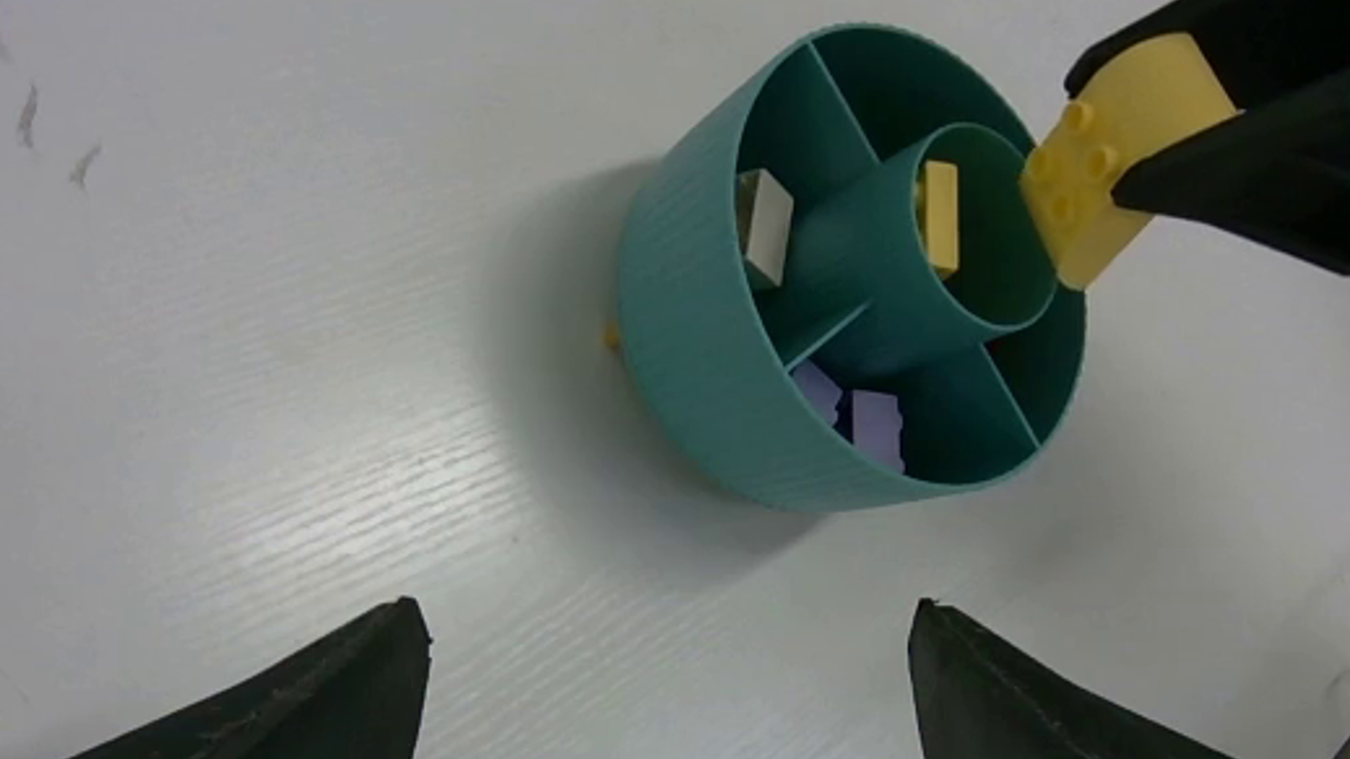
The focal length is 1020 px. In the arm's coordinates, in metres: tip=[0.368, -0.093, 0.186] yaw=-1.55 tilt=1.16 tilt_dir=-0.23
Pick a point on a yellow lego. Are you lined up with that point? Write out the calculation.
Yellow lego: at (1158, 92)
Spot straight below the gripper: (385, 682)
Error right in the picture ≈ 0.139 m
Error up in the picture ≈ 0.137 m
Picture right, in the arm's axes = (cos(yaw), sin(yaw)) = (cos(-1.55), sin(-1.55)) = (0.021, -1.000)
Picture up, in the arm's axes = (-sin(yaw), cos(yaw)) = (1.000, 0.021)
Move = error right · picture right + error up · picture up = 0.139 · (0.021, -1.000) + 0.137 · (1.000, 0.021) = (0.140, -0.136) m
New position = tip + move = (0.368, -0.093) + (0.140, -0.136) = (0.508, -0.229) m
Distance to move = √(0.140² + (-0.136)²) = 0.195 m
Lined up (within 0.02 m)? 0.195 ≥ 0.02, so no
